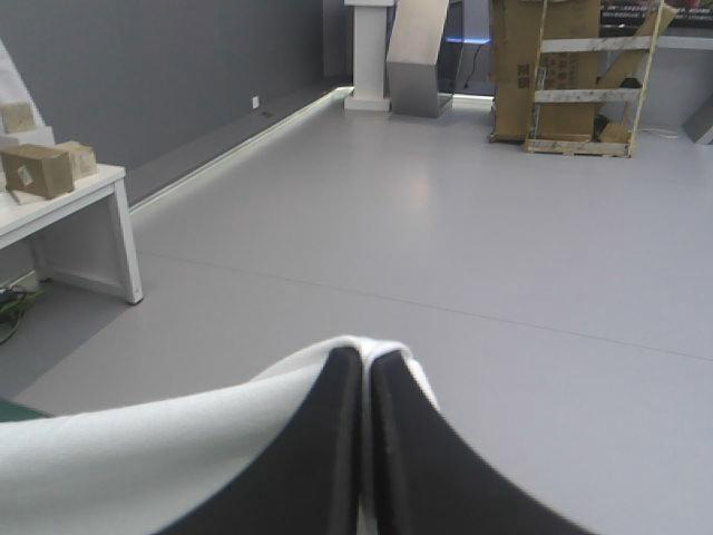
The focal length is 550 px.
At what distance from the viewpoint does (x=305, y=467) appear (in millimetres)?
74

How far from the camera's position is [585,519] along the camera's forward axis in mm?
1362

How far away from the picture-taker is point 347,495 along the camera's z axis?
0.223 feet

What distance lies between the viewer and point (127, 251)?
2232mm

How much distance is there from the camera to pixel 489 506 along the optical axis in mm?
68

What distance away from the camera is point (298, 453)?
0.08 meters

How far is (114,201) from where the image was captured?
2139 mm

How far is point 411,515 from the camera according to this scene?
6.2 centimetres

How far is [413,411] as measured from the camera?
0.310 ft
